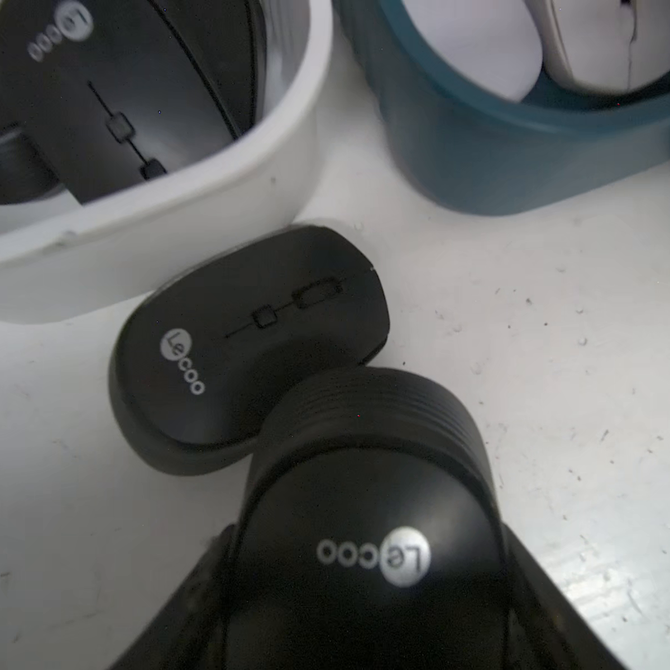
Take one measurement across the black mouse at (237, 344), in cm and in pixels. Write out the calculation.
Physical span ≈ 9.3 cm
Edges: (123, 433), (359, 251)
Span in pixels = √((359 − 123)² + (433 − 251)²) = 298 px
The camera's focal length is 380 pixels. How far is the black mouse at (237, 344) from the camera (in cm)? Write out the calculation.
Distance from the camera = focal length × physical span ÷ span in pixels = 380 × 9.3 ÷ 298 = 11.9 cm
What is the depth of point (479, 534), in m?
0.07
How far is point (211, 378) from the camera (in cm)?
11.1
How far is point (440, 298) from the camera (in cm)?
15.0
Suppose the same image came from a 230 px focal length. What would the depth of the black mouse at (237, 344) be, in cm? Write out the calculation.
Distance from the camera = focal length × physical span ÷ span in pixels = 230 × 9.3 ÷ 298 = 7.2 cm
